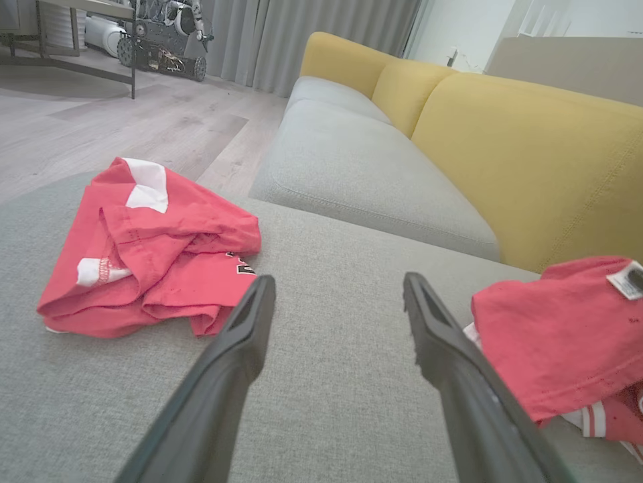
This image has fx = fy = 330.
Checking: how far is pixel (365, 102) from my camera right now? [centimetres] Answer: It's about 211.1 cm away.
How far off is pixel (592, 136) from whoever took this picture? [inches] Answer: Approximately 24.5 in.
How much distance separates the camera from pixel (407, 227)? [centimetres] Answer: 65.8 cm or so.
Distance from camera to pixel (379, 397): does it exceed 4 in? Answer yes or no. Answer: Yes
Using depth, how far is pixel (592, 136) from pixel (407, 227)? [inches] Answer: I get 16.2 in.
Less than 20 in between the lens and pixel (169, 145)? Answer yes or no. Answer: No
